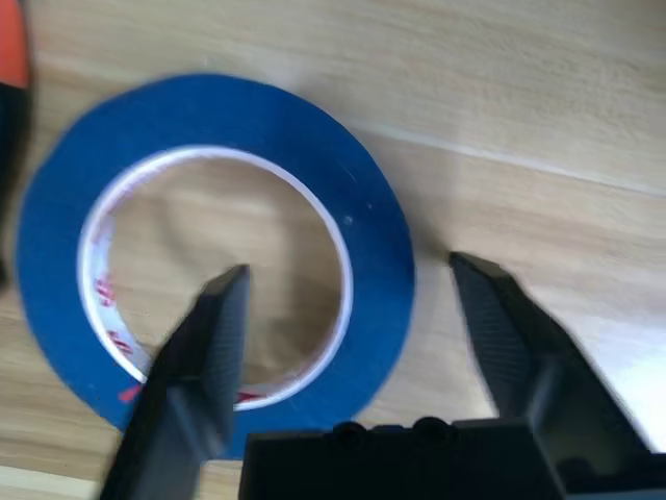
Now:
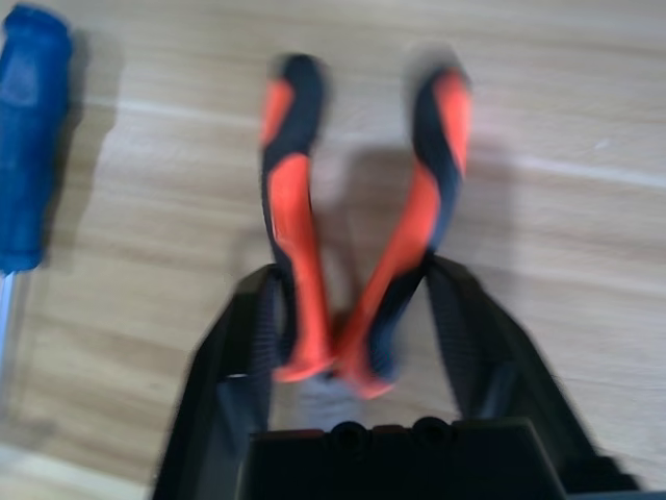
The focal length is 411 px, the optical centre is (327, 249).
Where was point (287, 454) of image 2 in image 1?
on the gripper
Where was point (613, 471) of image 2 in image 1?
on the gripper
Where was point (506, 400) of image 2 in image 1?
on the gripper
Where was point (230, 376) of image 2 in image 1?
on the gripper
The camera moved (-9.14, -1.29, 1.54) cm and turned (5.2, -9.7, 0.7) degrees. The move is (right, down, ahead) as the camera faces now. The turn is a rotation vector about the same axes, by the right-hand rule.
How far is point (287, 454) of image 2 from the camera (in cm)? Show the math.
Match in image 1: it moves with the camera, so can't triangulate
Depth by eye: about 6.2 cm
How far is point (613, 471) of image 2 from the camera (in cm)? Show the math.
Match in image 1: it moves with the camera, so can't triangulate
Depth by eye: about 6.2 cm
